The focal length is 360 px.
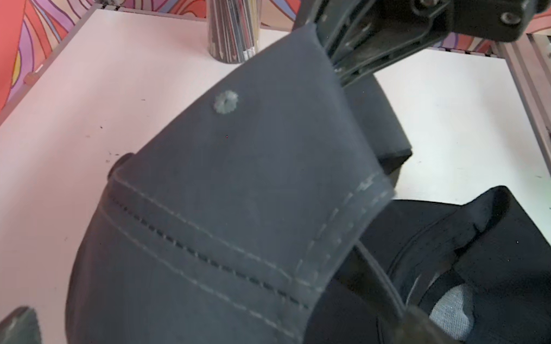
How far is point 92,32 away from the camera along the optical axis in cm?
58.7

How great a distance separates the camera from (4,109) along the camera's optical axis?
0.488m

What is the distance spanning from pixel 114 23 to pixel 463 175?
0.588 meters

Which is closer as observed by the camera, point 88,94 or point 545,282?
point 545,282

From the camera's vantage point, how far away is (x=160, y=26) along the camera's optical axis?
609 millimetres

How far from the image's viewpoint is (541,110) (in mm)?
554

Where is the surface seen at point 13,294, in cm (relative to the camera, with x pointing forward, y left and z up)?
(34.4, 26.4, -11.7)

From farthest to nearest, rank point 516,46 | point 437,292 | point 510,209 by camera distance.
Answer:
1. point 516,46
2. point 437,292
3. point 510,209

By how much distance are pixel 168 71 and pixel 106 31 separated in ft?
0.548

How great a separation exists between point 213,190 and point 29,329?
6.2 cm

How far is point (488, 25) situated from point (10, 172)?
499mm

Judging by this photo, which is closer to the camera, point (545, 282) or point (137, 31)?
point (545, 282)

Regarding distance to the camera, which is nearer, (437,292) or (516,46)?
(437,292)

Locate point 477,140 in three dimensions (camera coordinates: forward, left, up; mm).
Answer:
(514, -250, 42)

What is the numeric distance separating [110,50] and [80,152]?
0.207 metres

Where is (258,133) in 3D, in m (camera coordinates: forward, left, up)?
(0.098, 0.005, 0.010)

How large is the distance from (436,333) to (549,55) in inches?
27.20

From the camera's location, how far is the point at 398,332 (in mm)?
97

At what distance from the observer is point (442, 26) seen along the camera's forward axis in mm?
166

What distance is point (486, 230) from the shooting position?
0.343m

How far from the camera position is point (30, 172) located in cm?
42.1

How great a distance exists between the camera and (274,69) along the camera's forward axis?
10.5cm

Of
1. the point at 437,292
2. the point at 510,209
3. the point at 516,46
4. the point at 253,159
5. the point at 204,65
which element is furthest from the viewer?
the point at 516,46
